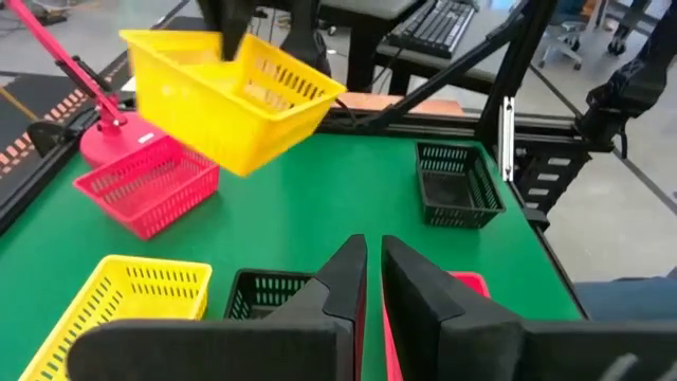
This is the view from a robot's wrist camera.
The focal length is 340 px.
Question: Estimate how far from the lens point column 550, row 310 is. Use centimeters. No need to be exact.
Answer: 41

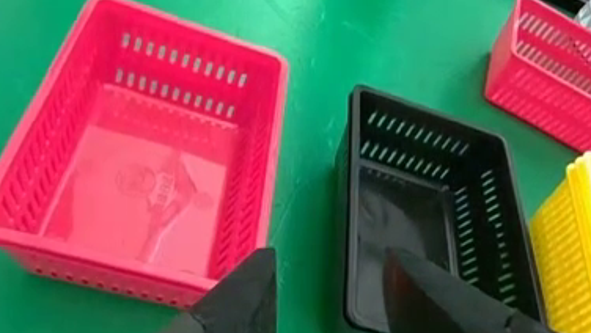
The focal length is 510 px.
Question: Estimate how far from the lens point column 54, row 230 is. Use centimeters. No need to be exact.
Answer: 25

